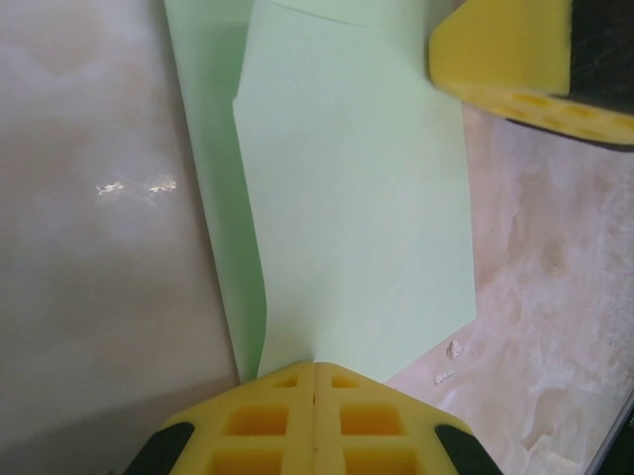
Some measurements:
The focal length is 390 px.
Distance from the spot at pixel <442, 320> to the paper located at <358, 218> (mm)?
Close to 54 millimetres.

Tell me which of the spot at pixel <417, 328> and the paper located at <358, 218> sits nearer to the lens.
That would be the paper located at <358, 218>.

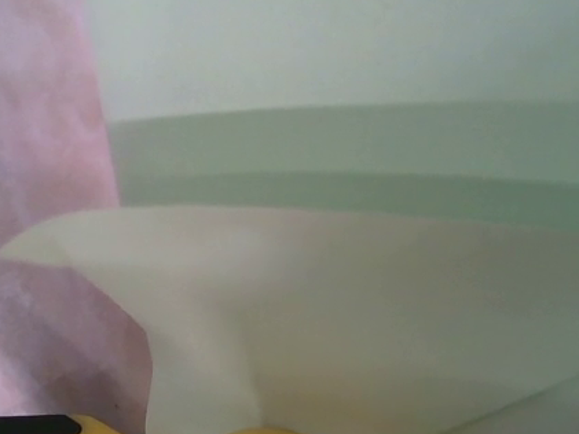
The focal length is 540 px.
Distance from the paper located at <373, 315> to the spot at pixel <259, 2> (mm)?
Close to 39 millimetres.

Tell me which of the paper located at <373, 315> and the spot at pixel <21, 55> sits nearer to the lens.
That would be the paper located at <373, 315>.

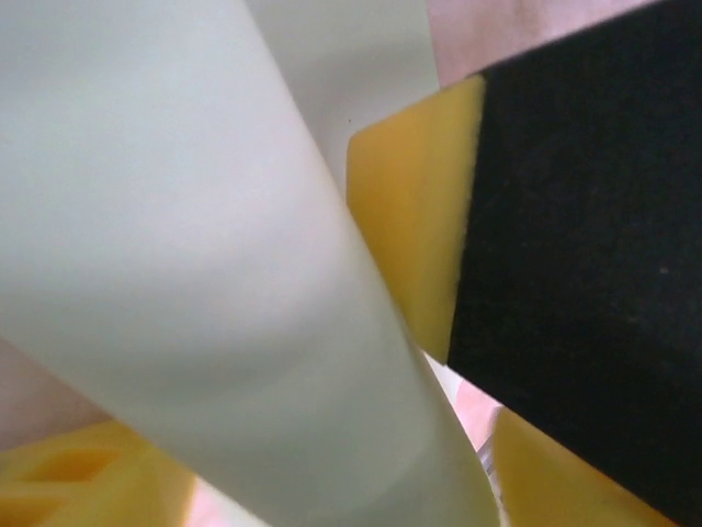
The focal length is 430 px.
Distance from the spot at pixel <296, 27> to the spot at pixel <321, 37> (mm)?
Close to 7 millimetres.

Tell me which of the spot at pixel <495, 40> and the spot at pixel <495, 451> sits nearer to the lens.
That would be the spot at pixel <495, 451>.

